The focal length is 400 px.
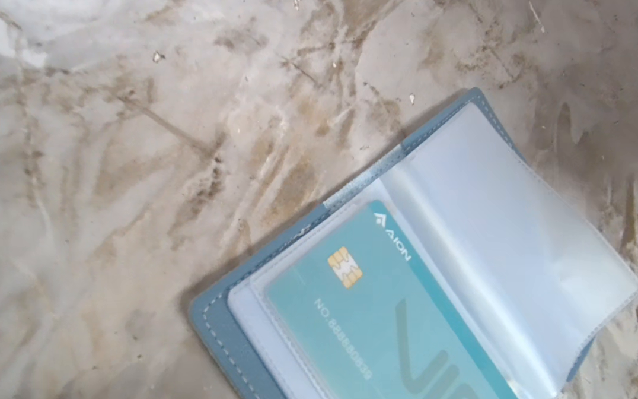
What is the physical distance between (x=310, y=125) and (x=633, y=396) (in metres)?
0.172

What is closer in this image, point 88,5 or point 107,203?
point 107,203

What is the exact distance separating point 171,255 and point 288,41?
0.091m

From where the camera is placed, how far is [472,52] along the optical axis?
213 mm

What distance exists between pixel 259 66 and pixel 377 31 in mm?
61

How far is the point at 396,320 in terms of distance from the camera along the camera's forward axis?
13.2cm

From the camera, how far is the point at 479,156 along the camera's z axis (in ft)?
0.585

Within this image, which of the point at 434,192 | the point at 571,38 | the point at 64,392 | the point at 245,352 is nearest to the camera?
the point at 64,392

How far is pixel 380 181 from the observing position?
15.1cm

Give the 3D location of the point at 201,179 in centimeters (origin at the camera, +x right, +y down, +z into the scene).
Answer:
(-3.8, -0.6, 12.5)

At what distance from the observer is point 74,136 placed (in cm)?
11.1

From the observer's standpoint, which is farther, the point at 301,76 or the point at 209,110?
the point at 301,76

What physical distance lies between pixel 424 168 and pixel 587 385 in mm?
106

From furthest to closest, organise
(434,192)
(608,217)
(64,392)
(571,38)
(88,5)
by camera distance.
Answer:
(571,38) > (608,217) > (434,192) > (88,5) > (64,392)

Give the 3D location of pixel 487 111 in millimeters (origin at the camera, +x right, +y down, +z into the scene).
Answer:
(69, -33, 194)

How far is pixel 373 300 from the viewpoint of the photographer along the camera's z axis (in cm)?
13.0

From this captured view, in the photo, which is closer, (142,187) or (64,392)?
(64,392)

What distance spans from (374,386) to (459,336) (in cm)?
3.8

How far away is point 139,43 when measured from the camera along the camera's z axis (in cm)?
13.2

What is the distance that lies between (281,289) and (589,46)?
23.4 centimetres

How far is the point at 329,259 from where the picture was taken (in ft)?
0.423

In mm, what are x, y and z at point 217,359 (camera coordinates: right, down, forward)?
(-28, 41, 104)

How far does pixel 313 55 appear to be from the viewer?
0.166 metres
